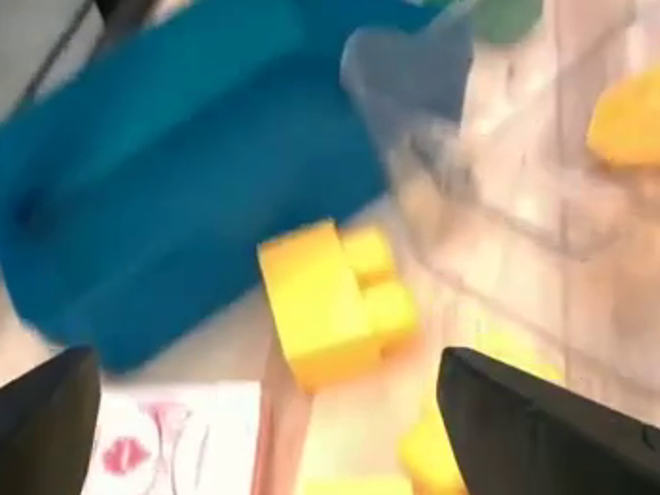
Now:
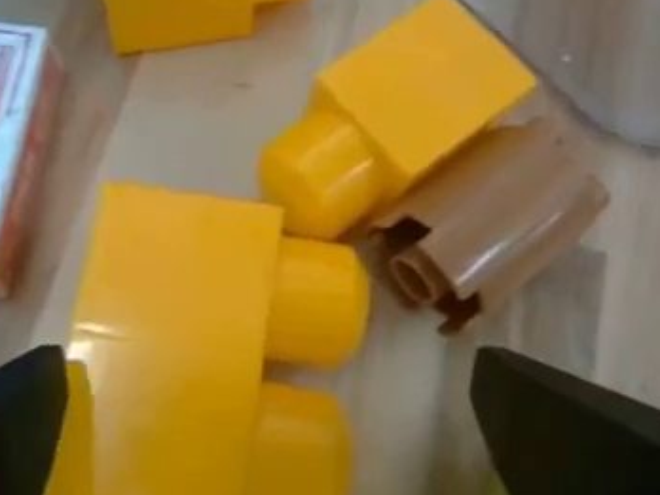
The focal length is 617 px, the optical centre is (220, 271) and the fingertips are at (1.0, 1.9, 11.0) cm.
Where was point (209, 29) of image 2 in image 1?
[354, 369]
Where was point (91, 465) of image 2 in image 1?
out of view
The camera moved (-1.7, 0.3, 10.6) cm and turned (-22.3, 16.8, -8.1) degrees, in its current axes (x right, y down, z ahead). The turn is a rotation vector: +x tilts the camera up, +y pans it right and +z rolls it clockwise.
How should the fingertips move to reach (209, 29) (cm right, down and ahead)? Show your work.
In image 1: (354, 369)
Lens distortion: small
With the camera's turn undone = (354, 369) rotated by (22.3, -16.8, 8.1) degrees = (172, 130)
Disparity in y = 130 - 29 = 101 px
Pixels from centre = 130 - 271 = -141 px
Depth = (focal length * move down - pixels from centre * move ahead) / disparity = (617 * 0.3 - (-141) * 10.6) / 101 = (185.1 - (-1494.6)) / 101 = 1679.7 / 101 = 16.6 cm
Right of the camera = (x - centre x) * depth / focal length = (209 - 220) * 16.6 / 617 = -0.3 cm
Down from the camera = (y - centre y) * depth / focal length = (29 - 271) * 16.6 / 617 = -6.5 cm
From the fingertips = (right, down, depth) - fingertips = (-0.3, -6.5, 16.6) - (1.0, 1.9, 11.0) = (-1.3, -8.4, 5.6) cm
If I closed now, would that point be between the fingertips? no
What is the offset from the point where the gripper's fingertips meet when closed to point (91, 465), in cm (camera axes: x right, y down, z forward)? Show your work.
In image 1: out of view, so can't triangulate
Depth by eye: about 11.0 cm
Right of the camera = (x - centre x) * depth / focal length = (91 - 220) * 11.0 / 617 = -2.3 cm
Down from the camera = (y - centre y) * depth / focal length = (465 - 271) * 11.0 / 617 = 3.5 cm
From the fingertips = (right, down, depth) - fingertips = (-2.3, 3.5, 11.0) - (1.0, 1.9, 11.0) = (-3.3, 1.6, 0.0) cm
If I closed now, would that point be between the fingertips? maybe
